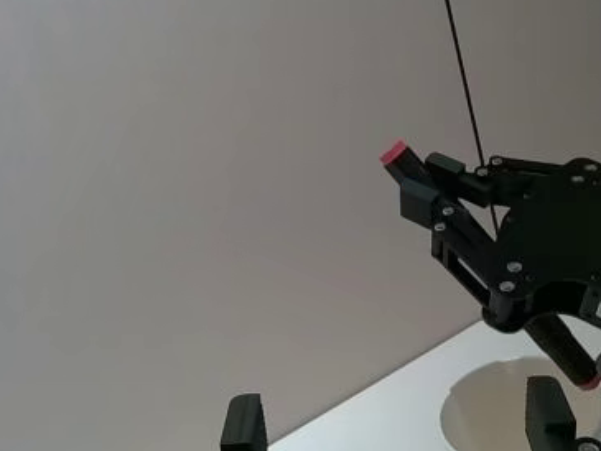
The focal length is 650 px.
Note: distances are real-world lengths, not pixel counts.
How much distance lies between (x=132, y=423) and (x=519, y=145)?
408 millimetres

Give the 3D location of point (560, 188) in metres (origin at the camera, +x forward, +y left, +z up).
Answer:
(0.265, -0.110, 0.016)

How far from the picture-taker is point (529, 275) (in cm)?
23.7

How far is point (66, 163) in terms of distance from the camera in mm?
441

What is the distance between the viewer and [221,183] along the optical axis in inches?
19.18

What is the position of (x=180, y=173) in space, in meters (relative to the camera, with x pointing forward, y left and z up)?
(0.473, 0.085, 0.037)

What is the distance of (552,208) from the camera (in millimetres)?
258

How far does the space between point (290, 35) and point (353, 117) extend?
0.271ft

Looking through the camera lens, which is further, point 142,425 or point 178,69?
point 142,425

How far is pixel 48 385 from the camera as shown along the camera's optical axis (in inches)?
18.51

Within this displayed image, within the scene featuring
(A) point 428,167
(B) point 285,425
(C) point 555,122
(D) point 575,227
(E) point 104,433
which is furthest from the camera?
(C) point 555,122

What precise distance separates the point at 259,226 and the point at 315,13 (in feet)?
0.55

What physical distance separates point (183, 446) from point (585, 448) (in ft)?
1.36

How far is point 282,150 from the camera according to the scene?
1.641 feet

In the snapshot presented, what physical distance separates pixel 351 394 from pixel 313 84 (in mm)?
272

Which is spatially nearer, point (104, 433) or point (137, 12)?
point (137, 12)

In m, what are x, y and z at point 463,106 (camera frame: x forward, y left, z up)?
(0.557, -0.144, 0.105)

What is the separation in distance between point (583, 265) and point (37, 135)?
343mm

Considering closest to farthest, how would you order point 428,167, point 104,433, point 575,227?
point 575,227 → point 428,167 → point 104,433

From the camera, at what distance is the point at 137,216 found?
46.8 cm

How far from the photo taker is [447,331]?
0.61 metres

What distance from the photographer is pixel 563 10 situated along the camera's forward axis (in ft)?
1.89

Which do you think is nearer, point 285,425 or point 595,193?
point 595,193
